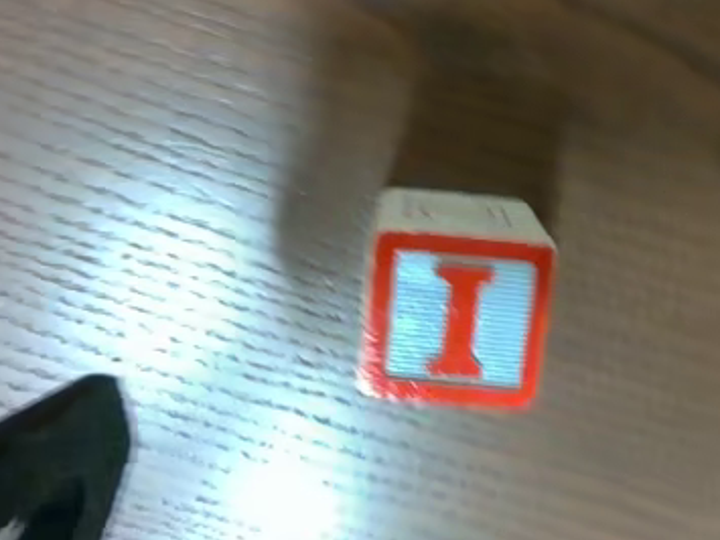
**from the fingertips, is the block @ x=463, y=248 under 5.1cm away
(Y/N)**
Y

